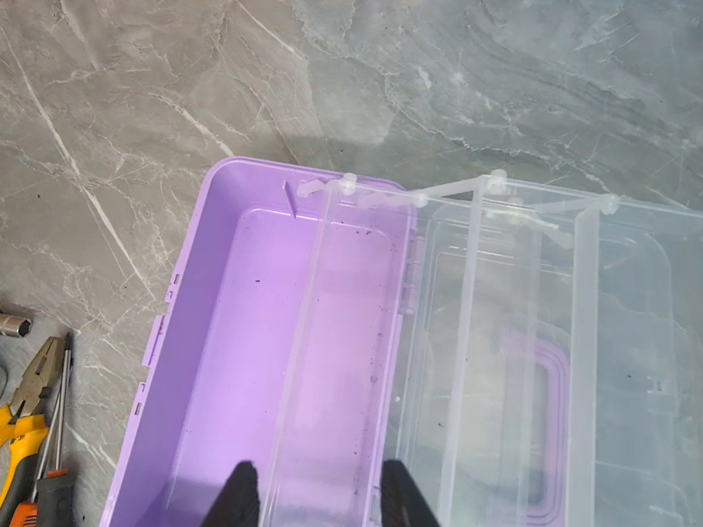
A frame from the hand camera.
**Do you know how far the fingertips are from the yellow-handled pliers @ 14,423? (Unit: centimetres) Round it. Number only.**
34

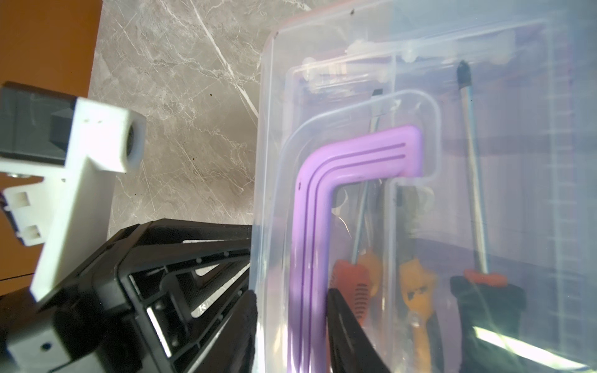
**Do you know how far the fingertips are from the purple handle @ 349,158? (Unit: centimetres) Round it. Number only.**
7

